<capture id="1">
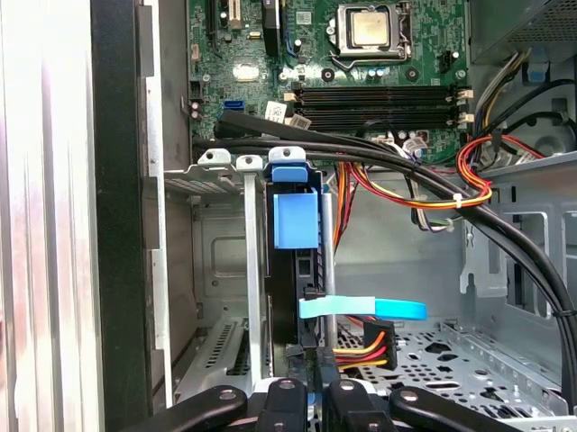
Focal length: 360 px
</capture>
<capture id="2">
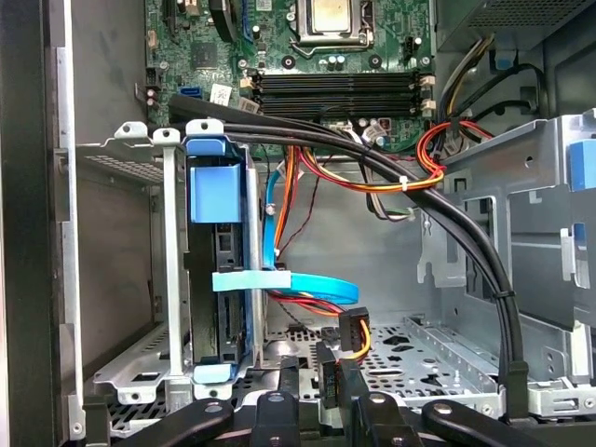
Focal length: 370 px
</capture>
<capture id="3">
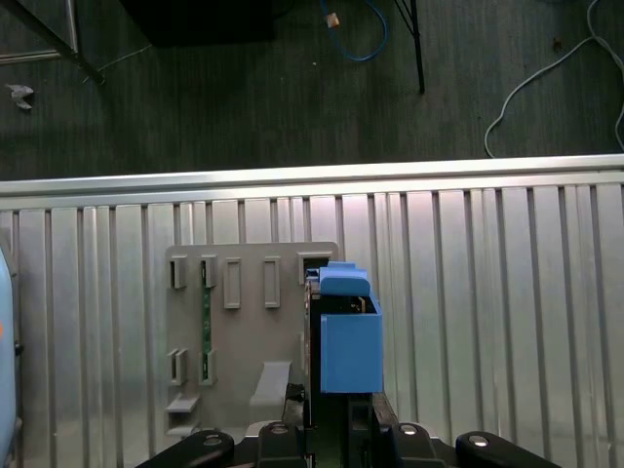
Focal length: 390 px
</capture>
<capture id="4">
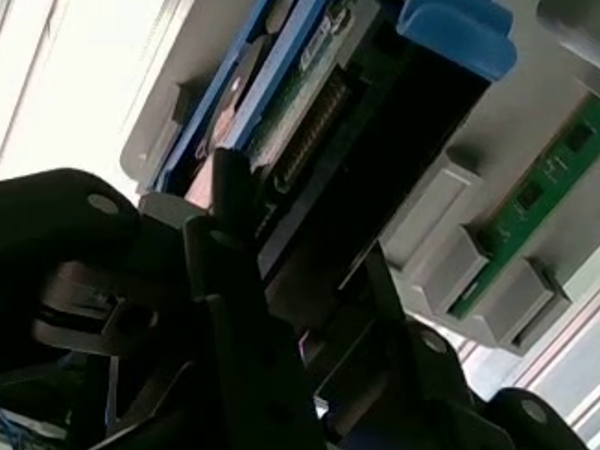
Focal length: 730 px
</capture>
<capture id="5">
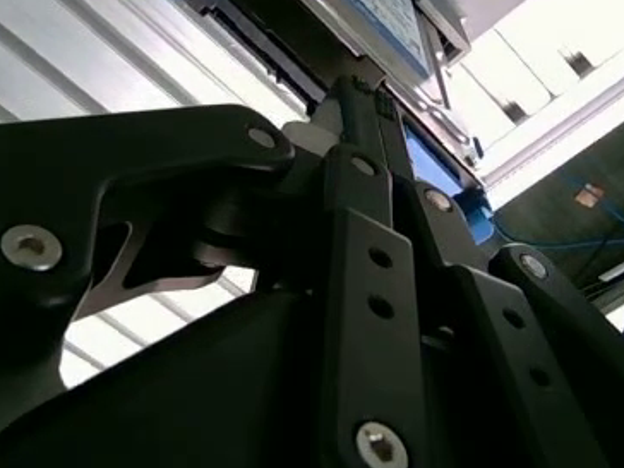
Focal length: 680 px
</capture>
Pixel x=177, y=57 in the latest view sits 33.8 cm from the camera.
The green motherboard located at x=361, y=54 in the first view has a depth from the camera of 30.7 cm.
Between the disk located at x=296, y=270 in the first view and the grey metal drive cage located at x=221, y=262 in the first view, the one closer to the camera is the disk.
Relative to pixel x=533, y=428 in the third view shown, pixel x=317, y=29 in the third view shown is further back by 85.1 cm.
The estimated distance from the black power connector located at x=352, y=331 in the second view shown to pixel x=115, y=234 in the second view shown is 17.3 cm.
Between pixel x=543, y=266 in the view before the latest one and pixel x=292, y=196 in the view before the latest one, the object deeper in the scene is pixel x=543, y=266 in the view before the latest one.
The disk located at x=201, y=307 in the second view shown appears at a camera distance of 17.5 cm.
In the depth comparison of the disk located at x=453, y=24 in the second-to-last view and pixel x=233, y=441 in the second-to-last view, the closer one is pixel x=233, y=441 in the second-to-last view.
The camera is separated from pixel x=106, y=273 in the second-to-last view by 10.2 cm.
